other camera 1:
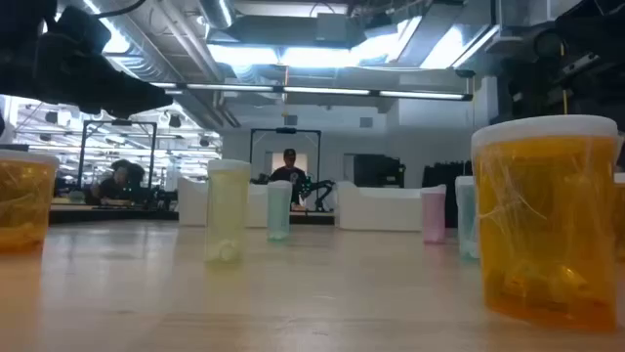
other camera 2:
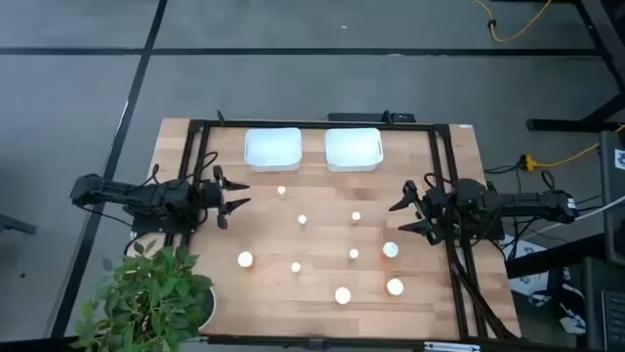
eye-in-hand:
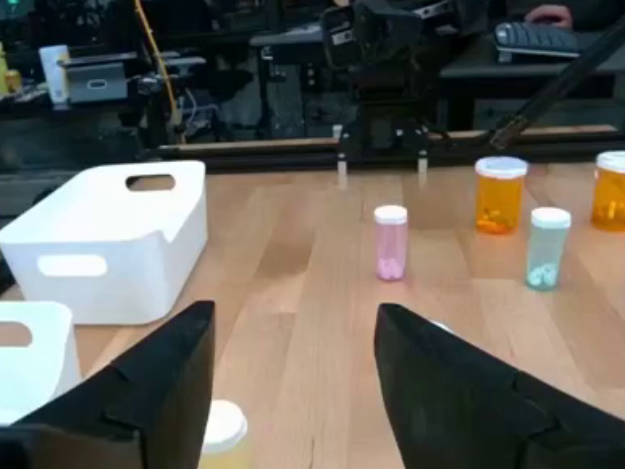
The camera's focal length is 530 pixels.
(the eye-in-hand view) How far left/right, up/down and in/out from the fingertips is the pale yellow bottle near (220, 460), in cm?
Left 2.5 cm; down 12.5 cm; forward 9.6 cm
